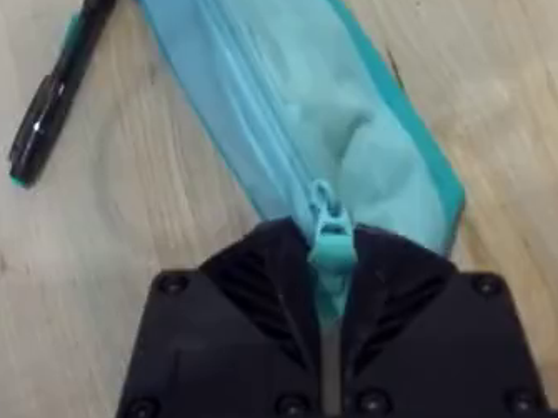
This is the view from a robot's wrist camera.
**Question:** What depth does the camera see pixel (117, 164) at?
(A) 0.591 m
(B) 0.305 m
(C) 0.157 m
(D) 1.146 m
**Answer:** (B)

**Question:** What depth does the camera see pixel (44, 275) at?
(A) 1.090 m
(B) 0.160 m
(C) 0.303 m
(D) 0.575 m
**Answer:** (C)

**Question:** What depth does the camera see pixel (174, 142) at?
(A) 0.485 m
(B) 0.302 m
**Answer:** (B)

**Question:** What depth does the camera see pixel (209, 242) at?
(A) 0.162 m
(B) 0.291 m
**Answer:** (B)

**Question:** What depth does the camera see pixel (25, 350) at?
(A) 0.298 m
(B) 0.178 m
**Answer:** (A)

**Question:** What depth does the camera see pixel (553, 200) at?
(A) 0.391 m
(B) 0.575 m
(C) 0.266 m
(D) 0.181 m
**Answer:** (C)

